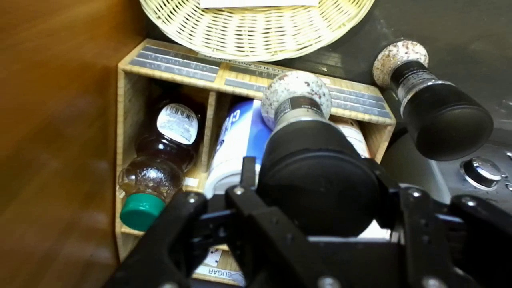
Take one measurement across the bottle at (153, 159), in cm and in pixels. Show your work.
Physical size ≈ 6.1 cm
Edge pixels: (135, 151), (184, 173)
Apparent size = √((184 − 135)² + (173 − 151)²) = 54 px
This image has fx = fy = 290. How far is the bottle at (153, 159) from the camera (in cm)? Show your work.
Depth = focal length × physical size / apparent size = 290 × 6.1 / 54 = 32.8 cm
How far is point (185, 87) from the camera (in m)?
0.385
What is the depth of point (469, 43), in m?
0.339
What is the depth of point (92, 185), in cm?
29.1
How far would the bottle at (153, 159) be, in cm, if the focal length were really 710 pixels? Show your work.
Depth = focal length × physical size / apparent size = 710 × 6.1 / 54 = 80.2 cm
